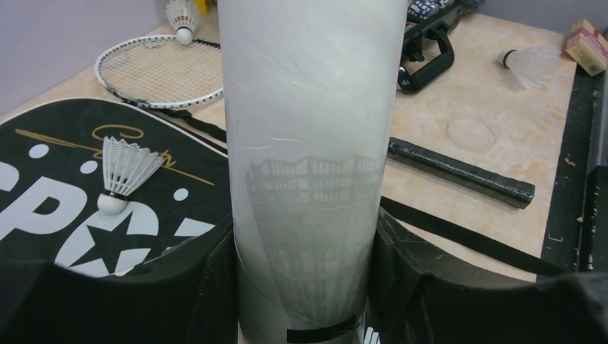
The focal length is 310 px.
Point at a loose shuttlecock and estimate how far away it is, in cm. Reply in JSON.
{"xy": [123, 173], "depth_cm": 32.7}
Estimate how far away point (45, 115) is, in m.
0.417
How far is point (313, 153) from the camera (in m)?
0.083
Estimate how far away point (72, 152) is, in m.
0.388
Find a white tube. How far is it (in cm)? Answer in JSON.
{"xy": [308, 107], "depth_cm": 7.9}
